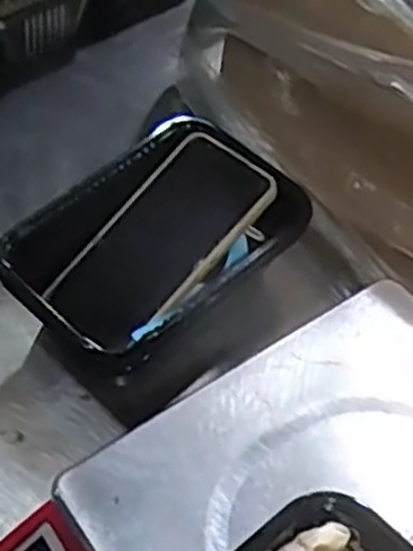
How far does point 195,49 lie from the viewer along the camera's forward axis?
25.61 inches

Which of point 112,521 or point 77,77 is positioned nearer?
point 112,521

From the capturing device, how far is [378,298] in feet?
1.507

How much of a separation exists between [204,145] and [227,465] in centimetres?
24.3

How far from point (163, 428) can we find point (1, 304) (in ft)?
0.711

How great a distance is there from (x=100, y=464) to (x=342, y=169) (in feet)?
0.798

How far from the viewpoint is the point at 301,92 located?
0.536 metres

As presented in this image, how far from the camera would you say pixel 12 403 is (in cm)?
52.8

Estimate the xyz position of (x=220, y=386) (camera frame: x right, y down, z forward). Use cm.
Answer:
(0.7, 5.7, 42.6)

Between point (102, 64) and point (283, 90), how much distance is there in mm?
253

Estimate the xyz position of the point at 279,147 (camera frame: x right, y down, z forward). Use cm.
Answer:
(4.7, -8.4, 57.1)

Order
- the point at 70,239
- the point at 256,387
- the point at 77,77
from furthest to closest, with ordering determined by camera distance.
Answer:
the point at 77,77 > the point at 70,239 > the point at 256,387

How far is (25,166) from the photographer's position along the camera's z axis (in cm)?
64.7

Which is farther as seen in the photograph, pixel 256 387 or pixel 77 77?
pixel 77 77

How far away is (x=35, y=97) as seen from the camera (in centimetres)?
70.1

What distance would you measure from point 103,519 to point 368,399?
14.4 cm

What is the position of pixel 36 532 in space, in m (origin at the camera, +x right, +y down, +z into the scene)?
(-0.086, 0.131, 0.415)

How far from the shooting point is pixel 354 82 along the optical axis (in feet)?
1.626

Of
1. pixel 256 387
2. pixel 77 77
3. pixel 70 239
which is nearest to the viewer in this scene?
pixel 256 387

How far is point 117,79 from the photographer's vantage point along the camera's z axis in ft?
2.457

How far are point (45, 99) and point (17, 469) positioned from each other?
1.078 ft

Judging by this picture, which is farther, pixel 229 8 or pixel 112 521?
pixel 229 8

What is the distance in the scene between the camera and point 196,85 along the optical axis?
26.16 inches
